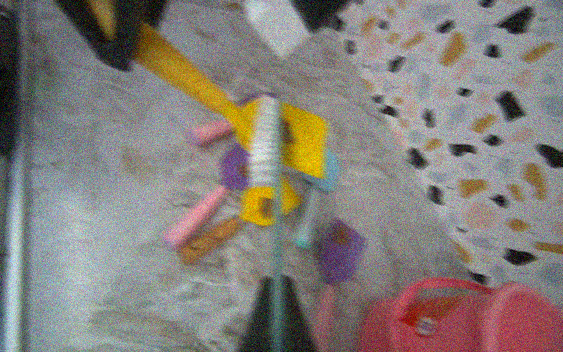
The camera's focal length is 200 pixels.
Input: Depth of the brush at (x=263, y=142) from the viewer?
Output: The estimated depth of the brush at (x=263, y=142) from the camera is 0.120 metres.
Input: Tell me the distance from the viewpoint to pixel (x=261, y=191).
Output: The distance from the camera to pixel (x=261, y=191) comes out to 0.329 metres.
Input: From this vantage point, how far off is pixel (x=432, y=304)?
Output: In this image, the depth of pixel (x=432, y=304) is roughly 0.238 metres.
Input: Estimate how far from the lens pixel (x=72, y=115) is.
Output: The estimated depth of pixel (x=72, y=115) from the camera is 0.277 metres.
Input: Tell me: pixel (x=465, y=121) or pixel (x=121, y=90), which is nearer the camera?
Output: Comparing pixel (x=465, y=121) and pixel (x=121, y=90), the smaller distance from the camera belongs to pixel (x=121, y=90).
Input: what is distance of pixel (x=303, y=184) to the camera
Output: The distance from the camera to pixel (x=303, y=184) is 0.375 metres.
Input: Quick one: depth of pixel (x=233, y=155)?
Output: The depth of pixel (x=233, y=155) is 0.330 metres.
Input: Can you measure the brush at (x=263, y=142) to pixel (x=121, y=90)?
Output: The distance of the brush at (x=263, y=142) from pixel (x=121, y=90) is about 0.328 metres.
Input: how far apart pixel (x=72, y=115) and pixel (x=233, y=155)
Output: A string stretched from pixel (x=72, y=115) to pixel (x=233, y=155) would measure 0.223 metres.
